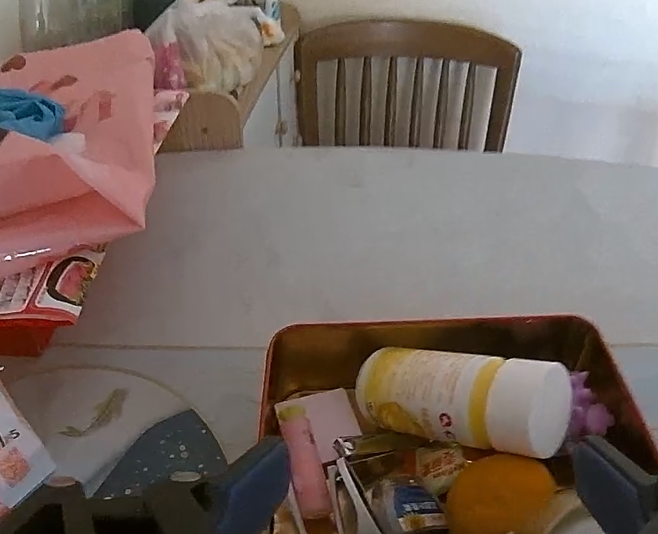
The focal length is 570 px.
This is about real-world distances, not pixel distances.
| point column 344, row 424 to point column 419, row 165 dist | 14.1 inches |
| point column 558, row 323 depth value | 11.9 inches |
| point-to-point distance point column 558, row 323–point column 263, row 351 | 7.6 inches |
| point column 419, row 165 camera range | 23.2 inches |
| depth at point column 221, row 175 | 23.1 inches |
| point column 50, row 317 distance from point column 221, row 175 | 13.3 inches |
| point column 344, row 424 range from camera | 11.7 inches |
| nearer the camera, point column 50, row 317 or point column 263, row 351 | point column 50, row 317 |
